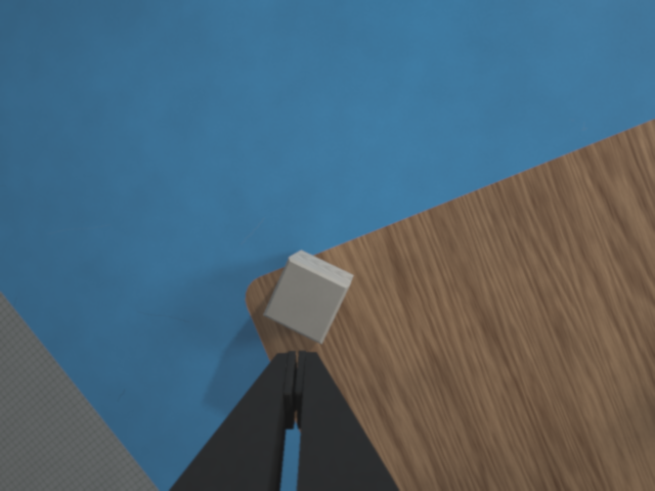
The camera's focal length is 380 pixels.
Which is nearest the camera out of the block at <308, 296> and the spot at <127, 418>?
Between the block at <308, 296> and the spot at <127, 418>, the one more in the foreground is the block at <308, 296>.
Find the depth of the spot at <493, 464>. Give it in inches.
The spot at <493, 464> lies at roughly 7.8 in from the camera.
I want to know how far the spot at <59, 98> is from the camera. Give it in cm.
The spot at <59, 98> sits 20.9 cm from the camera.
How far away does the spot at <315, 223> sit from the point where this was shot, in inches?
Along the camera's viewing axis, the spot at <315, 223> is 7.8 in out.
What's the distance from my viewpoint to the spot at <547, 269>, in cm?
The z-distance from the camera to the spot at <547, 269> is 18.4 cm.
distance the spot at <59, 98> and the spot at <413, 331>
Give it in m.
The segment joining the spot at <59, 98> and the spot at <413, 331> has a length of 0.227 m.
